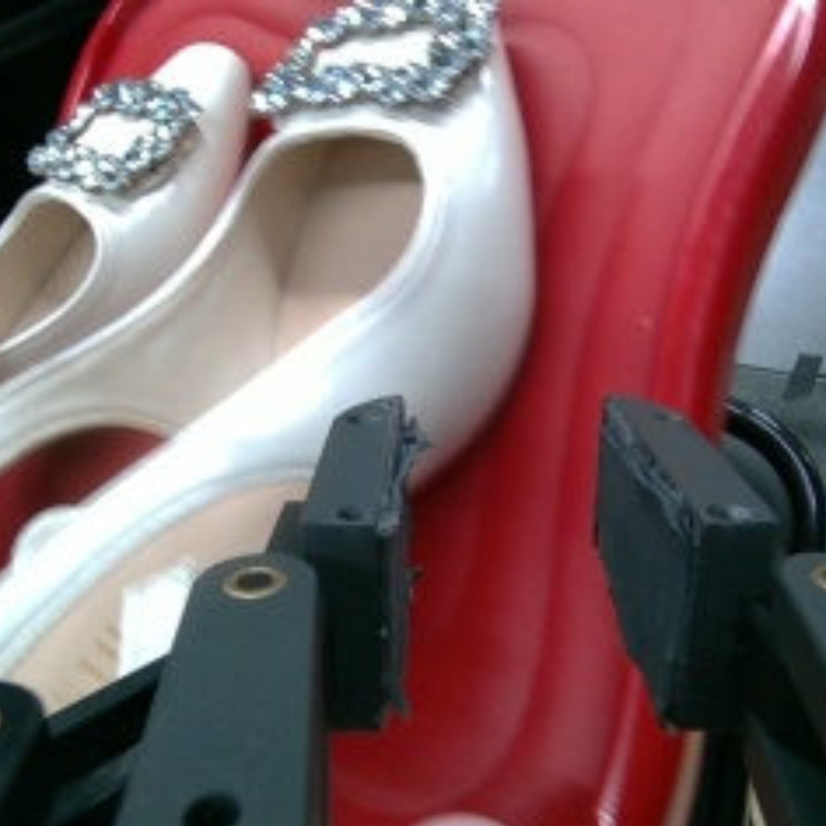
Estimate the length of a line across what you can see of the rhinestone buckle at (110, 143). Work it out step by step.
Physical span ≈ 4.0 cm
Edges: (67, 184), (169, 88)
Apparent span = √((169 - 67)² + (184 - 88)²) = 140 px
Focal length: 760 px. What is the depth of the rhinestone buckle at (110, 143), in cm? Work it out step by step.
Depth = focal length · physical span / apparent span = 760 · 4.0 / 140 = 21.7 cm
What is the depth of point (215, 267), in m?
0.185
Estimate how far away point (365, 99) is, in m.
0.165
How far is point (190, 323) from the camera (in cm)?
18.4
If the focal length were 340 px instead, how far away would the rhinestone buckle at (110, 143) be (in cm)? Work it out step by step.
Depth = focal length · physical span / apparent span = 340 · 4.0 / 140 = 9.7 cm
